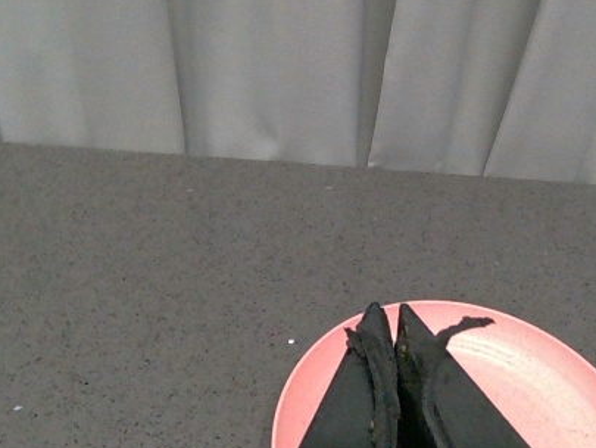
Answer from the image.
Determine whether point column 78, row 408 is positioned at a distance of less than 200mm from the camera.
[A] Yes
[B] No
[B] No
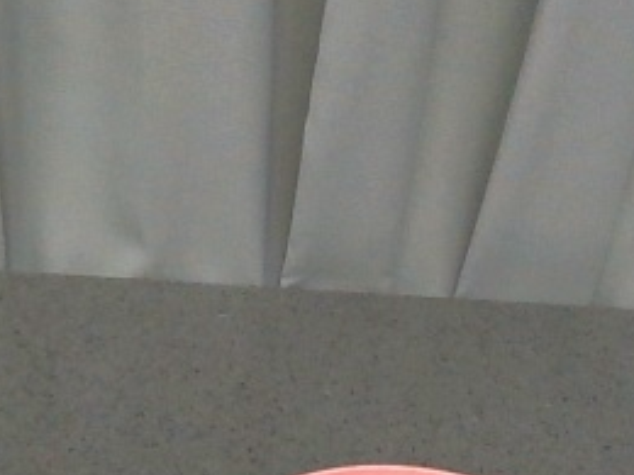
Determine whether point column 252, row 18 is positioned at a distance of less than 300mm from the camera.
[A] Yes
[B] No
[B] No
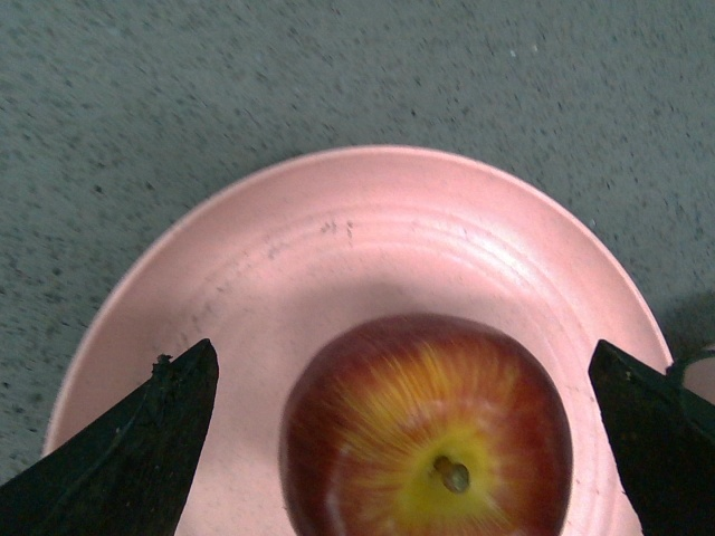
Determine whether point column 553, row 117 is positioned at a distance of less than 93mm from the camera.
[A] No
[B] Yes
[A] No
